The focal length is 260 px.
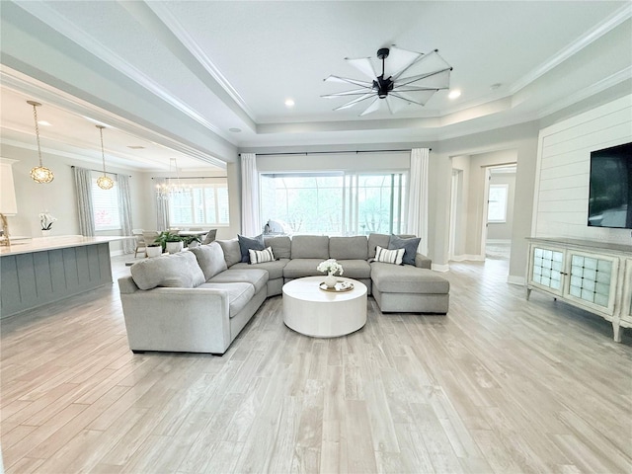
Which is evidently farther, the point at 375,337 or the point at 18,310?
the point at 18,310

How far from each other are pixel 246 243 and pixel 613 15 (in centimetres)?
476

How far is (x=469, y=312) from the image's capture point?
3.33m

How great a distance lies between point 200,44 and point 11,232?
20.3 feet

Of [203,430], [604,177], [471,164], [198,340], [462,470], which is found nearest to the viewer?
[462,470]

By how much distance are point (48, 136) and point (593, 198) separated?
29.4 ft

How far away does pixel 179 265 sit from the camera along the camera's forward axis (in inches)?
107

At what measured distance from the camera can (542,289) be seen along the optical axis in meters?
3.43

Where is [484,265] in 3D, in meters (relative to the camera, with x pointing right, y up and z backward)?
(3.96, -0.66, -6.05)

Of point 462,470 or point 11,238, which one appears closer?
point 462,470

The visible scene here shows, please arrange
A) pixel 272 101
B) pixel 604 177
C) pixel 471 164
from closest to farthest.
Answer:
pixel 604 177
pixel 272 101
pixel 471 164

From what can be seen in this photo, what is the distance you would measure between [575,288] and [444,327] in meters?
1.58

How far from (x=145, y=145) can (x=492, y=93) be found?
6.88 meters

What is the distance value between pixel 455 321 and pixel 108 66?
15.0ft

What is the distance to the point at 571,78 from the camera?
2.99m

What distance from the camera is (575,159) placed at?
11.3 feet

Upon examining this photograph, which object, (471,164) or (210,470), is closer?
(210,470)

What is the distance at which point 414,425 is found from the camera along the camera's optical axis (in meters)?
1.61

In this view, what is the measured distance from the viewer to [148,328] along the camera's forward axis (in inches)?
94.0

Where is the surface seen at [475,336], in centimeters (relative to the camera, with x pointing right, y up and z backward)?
(168, -105, -271)

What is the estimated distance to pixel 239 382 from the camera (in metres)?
2.01

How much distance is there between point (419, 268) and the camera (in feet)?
12.3

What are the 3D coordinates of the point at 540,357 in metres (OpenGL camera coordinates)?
(2.02, -1.09, -2.31)
